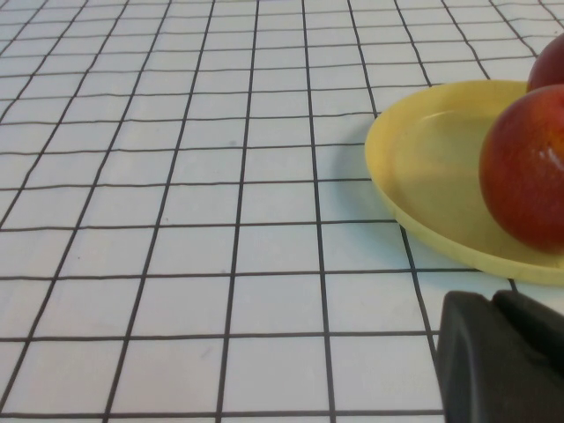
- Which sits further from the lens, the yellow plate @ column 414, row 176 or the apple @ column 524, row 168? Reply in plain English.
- The farther one is the yellow plate.
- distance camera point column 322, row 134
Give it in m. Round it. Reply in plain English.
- I'd estimate 0.38 m.
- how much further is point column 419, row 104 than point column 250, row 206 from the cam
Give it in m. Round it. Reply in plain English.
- About 0.05 m further away.
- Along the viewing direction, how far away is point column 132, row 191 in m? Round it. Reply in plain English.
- 0.34 m, roughly.
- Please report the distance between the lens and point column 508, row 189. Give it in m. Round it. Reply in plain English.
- It's roughly 0.25 m from the lens.
